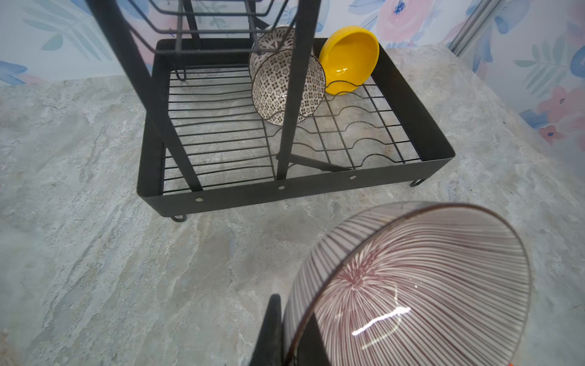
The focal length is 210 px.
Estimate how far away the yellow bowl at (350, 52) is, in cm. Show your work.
Real size ≈ 10.8 cm
Edge pixels: (343, 27), (356, 88)
Size in pixels = √((356 − 343)² + (88 − 27)²) = 62 px
Distance from the camera = focal length × real size ÷ size in pixels = 210 × 10.8 ÷ 62 = 36.6 cm
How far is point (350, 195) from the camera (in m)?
0.324
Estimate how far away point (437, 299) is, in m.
0.114
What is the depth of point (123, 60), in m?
0.108
